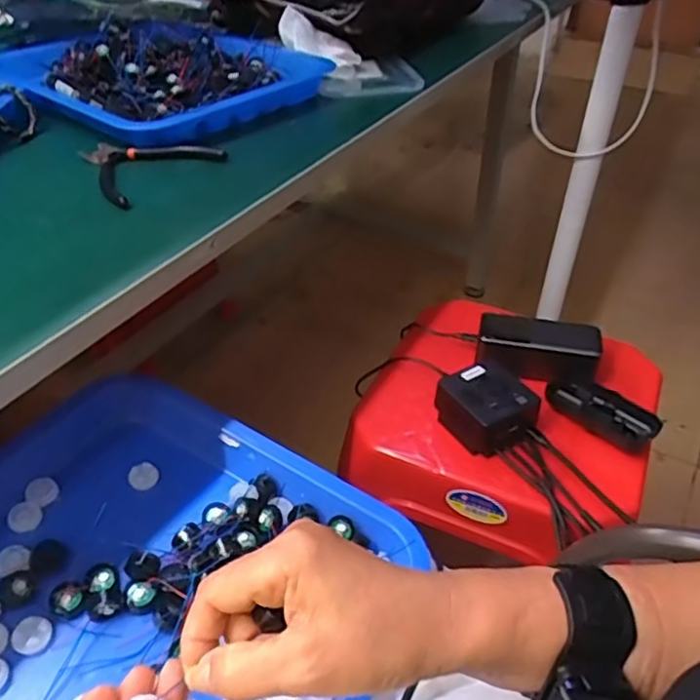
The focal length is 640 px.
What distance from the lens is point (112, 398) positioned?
51.9cm

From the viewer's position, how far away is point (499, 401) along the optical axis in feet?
2.04

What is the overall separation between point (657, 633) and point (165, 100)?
564 mm

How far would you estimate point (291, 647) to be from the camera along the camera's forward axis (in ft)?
0.87

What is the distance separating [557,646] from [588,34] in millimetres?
1793

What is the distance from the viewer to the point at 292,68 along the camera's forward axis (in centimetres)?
67.0

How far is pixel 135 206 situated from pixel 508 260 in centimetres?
121.2

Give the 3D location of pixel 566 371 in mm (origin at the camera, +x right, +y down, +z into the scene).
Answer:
(230, 23, 680)

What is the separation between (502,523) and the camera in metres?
0.61

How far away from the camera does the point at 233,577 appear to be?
0.29 m

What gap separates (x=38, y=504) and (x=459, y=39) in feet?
2.99

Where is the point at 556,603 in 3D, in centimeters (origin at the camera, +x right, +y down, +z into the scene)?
(9.7, 11.9, 30.1)

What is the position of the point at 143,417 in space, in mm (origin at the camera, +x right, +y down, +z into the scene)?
(-166, 55, 518)

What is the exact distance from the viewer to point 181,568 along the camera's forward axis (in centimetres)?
43.2

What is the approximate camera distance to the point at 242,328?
5.136 feet

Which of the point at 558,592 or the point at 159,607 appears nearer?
the point at 558,592

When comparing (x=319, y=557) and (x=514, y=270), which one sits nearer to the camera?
(x=319, y=557)

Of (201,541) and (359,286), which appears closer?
(201,541)

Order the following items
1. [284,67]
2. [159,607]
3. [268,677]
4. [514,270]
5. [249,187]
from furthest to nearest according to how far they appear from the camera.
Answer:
[514,270] → [284,67] → [249,187] → [159,607] → [268,677]

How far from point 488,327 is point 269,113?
31.7cm

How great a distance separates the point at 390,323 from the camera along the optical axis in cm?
161.7

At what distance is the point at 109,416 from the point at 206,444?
8.5 cm

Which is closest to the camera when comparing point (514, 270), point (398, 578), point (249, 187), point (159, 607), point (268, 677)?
point (268, 677)
